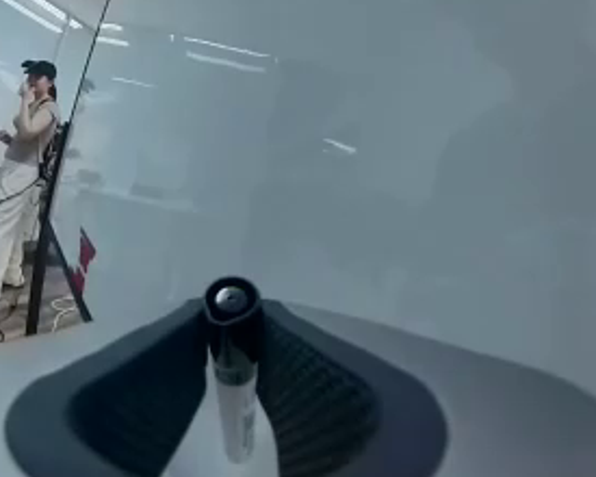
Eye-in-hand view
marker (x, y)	column 228, row 423
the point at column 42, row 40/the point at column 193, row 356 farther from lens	point at column 42, row 40
